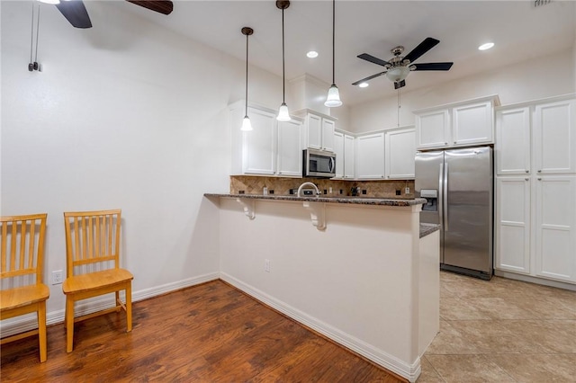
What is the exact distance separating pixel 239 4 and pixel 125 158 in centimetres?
197

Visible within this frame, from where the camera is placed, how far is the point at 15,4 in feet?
6.81

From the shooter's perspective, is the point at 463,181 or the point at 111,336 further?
the point at 463,181

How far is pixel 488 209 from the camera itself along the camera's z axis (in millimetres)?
3387

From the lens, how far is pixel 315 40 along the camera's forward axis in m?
3.15

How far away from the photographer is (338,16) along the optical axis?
2.71m

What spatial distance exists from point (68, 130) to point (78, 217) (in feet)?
2.62

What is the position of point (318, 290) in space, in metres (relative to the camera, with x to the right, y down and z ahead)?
(0.26, 0.85, 2.14)

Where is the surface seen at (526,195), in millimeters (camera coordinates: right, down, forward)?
(3111, 53, 3281)

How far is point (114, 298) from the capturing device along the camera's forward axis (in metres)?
2.55

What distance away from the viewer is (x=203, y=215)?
3.27 metres

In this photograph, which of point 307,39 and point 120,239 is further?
point 307,39

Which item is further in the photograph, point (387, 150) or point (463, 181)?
point (387, 150)

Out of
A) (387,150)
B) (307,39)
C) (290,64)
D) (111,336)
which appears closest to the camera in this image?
(111,336)

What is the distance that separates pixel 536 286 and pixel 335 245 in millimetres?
3117

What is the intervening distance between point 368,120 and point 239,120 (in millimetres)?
3276

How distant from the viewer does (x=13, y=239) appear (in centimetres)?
197

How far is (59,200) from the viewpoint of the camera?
7.44ft

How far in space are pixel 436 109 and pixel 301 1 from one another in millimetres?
2584

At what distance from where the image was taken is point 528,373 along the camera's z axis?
5.48ft

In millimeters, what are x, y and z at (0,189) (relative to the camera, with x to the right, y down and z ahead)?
(-2304, -18, 2012)

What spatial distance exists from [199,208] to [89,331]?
1.56 m

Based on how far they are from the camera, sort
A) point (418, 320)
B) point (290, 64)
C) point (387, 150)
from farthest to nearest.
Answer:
1. point (387, 150)
2. point (290, 64)
3. point (418, 320)
